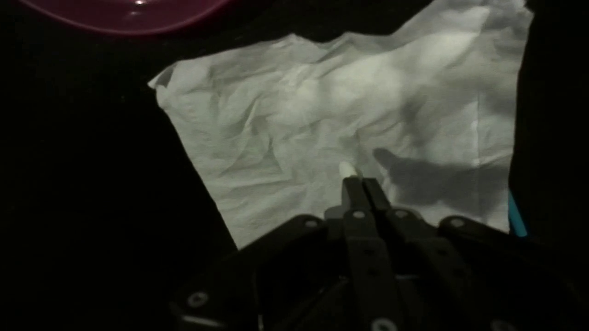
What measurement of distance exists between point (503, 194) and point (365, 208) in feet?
0.465

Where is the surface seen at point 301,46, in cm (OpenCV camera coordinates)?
(0.3, -6.4, 17.8)

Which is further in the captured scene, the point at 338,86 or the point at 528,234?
the point at 528,234

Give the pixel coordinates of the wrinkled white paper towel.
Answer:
(317, 123)

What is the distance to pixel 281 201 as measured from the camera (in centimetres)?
24.9

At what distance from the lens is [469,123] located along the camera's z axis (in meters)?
0.194

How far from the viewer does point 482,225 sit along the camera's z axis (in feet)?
0.392

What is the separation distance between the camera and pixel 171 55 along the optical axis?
0.641ft

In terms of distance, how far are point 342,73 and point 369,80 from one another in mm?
16

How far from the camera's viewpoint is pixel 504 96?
0.603ft

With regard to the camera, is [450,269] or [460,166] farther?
[460,166]

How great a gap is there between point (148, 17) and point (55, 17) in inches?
1.72

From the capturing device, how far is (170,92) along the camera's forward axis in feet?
0.675

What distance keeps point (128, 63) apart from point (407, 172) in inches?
7.29

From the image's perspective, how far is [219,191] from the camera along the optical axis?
0.819ft

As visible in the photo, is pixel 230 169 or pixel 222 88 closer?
pixel 222 88

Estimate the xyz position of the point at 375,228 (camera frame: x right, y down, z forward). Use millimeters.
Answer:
(28, 22, 118)

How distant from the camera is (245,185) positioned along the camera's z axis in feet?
0.800
